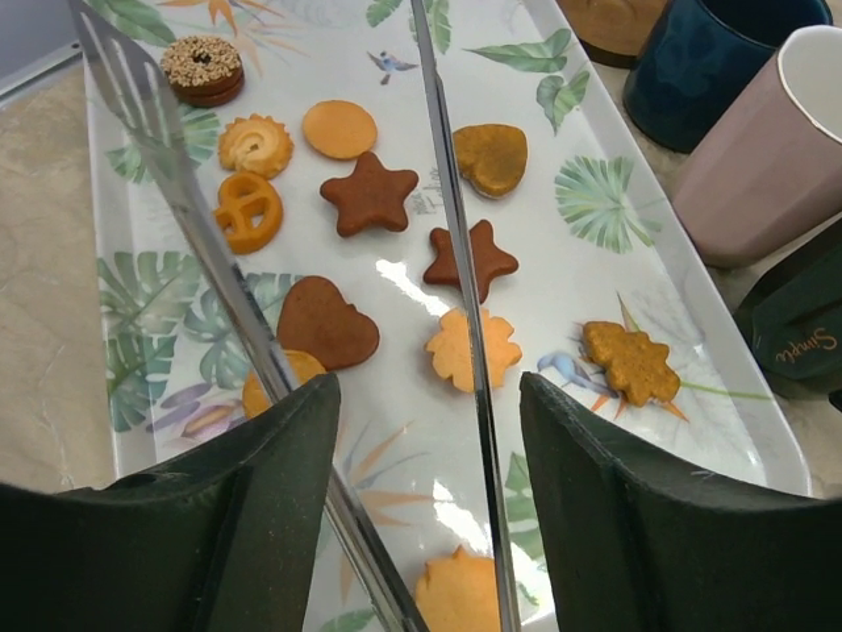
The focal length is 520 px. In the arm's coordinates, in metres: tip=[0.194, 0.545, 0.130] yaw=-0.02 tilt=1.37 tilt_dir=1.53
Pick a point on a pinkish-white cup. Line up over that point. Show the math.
Pinkish-white cup: at (761, 181)
Spot straight below the gripper: (402, 464)
Offset right in the picture: about 0.161 m
Offset up in the picture: about 0.119 m
Picture right, in the arm's axes = (cos(yaw), sin(yaw)) = (cos(-0.02), sin(-0.02)) = (1.000, -0.020)
Picture up, in the arm's axes = (-sin(yaw), cos(yaw)) = (0.020, 1.000)
Move = offset right * picture right + offset up * picture up = 0.161 * (1.000, -0.020) + 0.119 * (0.020, 1.000) = (0.163, 0.116) m
Goal = tip + move = (0.194, 0.545) + (0.163, 0.116) = (0.357, 0.661) m
Length of the move = sqrt(0.163^2 + 0.116^2) = 0.200 m
Already lined up (within 0.02 m)? 0.200 >= 0.02, so no
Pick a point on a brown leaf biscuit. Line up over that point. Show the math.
Brown leaf biscuit: at (633, 361)
Spot straight below the gripper: (402, 464)
Offset right in the picture: about 0.114 m
Offset up in the picture: about 0.051 m
Picture right, in the arm's axes = (cos(yaw), sin(yaw)) = (cos(-0.02), sin(-0.02)) = (1.000, -0.020)
Picture up, in the arm's axes = (-sin(yaw), cos(yaw)) = (0.020, 1.000)
Move = offset right * picture right + offset up * picture up = 0.114 * (1.000, -0.020) + 0.051 * (0.020, 1.000) = (0.115, 0.049) m
Goal = tip + move = (0.194, 0.545) + (0.115, 0.049) = (0.309, 0.594) m
Length of the move = sqrt(0.115^2 + 0.049^2) = 0.125 m
Already lined up (within 0.02 m)? 0.125 >= 0.02, so no
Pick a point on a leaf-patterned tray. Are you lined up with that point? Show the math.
Leaf-patterned tray: at (597, 240)
Spot straight below the gripper: (402, 464)
Offset right in the picture: about 0.109 m
Offset up in the picture: about 0.130 m
Picture right, in the arm's axes = (cos(yaw), sin(yaw)) = (cos(-0.02), sin(-0.02)) = (1.000, -0.020)
Picture up, in the arm's axes = (-sin(yaw), cos(yaw)) = (0.020, 1.000)
Move = offset right * picture right + offset up * picture up = 0.109 * (1.000, -0.020) + 0.130 * (0.020, 1.000) = (0.112, 0.128) m
Goal = tip + move = (0.194, 0.545) + (0.112, 0.128) = (0.306, 0.673) m
Length of the move = sqrt(0.112^2 + 0.128^2) = 0.170 m
Lined up (within 0.02 m)? 0.170 >= 0.02, so no
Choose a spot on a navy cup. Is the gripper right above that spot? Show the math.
Navy cup: at (708, 46)
Spot straight below the gripper: (402, 464)
Offset right in the picture: about 0.160 m
Offset up in the picture: about 0.217 m
Picture right, in the arm's axes = (cos(yaw), sin(yaw)) = (cos(-0.02), sin(-0.02)) = (1.000, -0.020)
Picture up, in the arm's axes = (-sin(yaw), cos(yaw)) = (0.020, 1.000)
Move = offset right * picture right + offset up * picture up = 0.160 * (1.000, -0.020) + 0.217 * (0.020, 1.000) = (0.164, 0.214) m
Goal = tip + move = (0.194, 0.545) + (0.164, 0.214) = (0.358, 0.759) m
Length of the move = sqrt(0.164^2 + 0.214^2) = 0.270 m
Lined up (within 0.02 m)? 0.270 >= 0.02, so no
